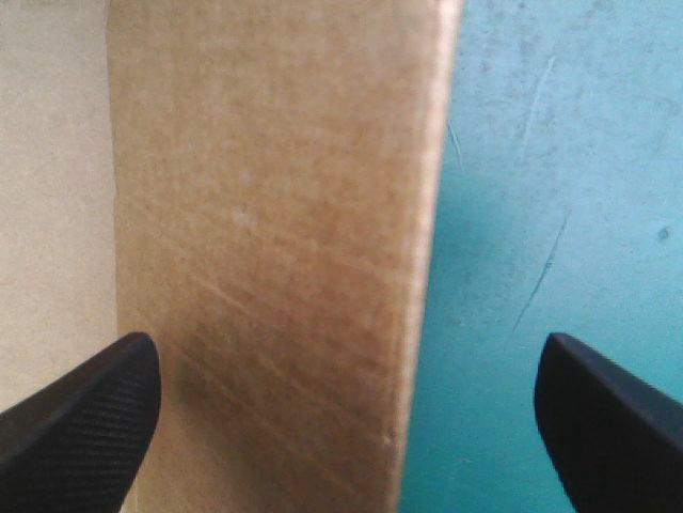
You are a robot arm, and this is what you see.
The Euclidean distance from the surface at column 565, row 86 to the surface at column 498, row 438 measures 5 inches.
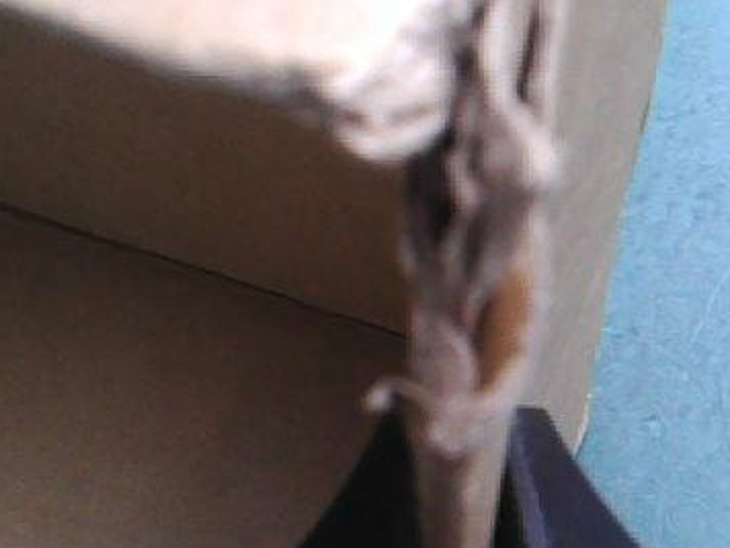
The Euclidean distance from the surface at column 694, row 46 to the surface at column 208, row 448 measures 8 inches.
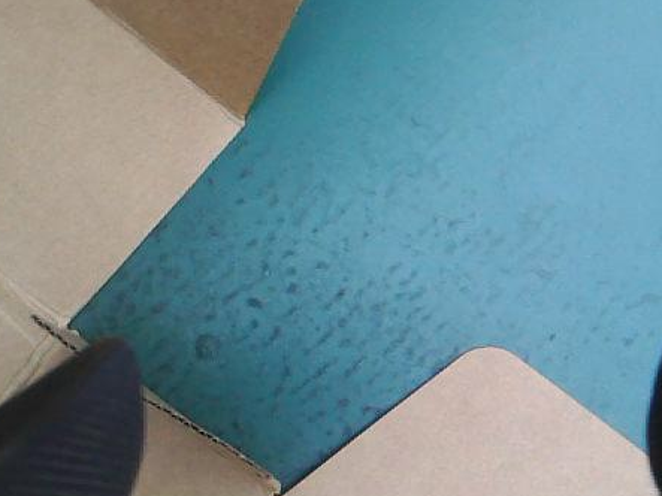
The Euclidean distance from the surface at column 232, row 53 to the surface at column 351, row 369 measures 5 inches.
